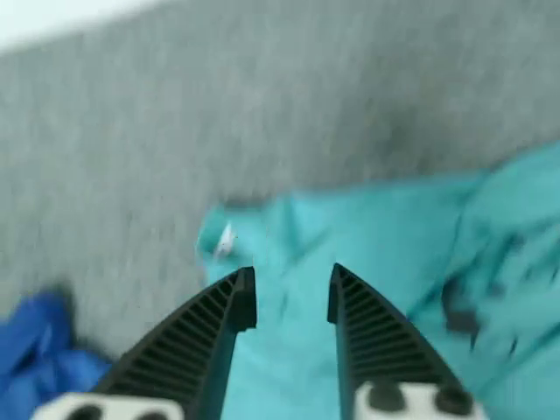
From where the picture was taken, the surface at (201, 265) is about 12.1 in away.
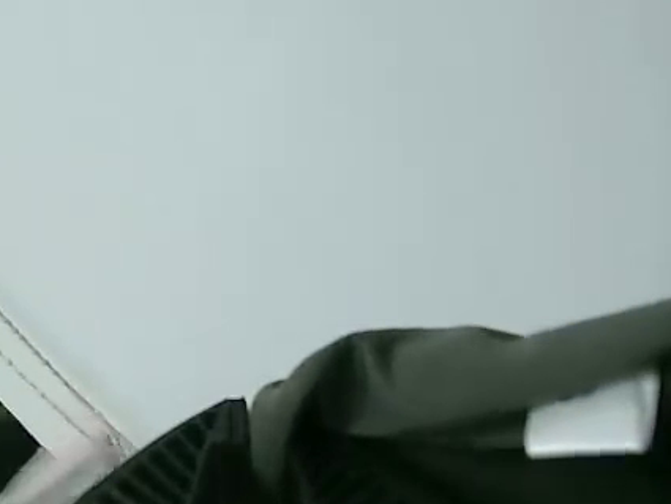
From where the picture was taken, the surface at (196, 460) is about 4.4 in away.
